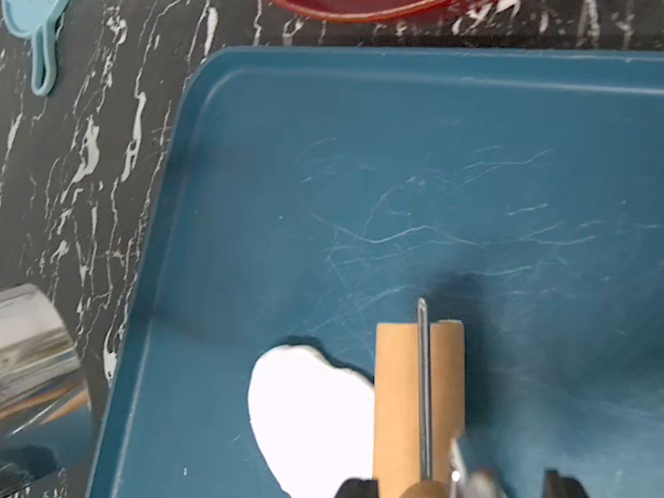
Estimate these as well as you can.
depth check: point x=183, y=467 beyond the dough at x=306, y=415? Yes.
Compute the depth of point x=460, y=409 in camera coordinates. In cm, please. I'd say 17.1 cm.
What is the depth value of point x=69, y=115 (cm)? Its depth is about 41.1 cm.
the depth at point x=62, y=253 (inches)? Around 15.6 in.
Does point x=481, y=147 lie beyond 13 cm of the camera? Yes.
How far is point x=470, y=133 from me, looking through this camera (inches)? 7.8 in from the camera.
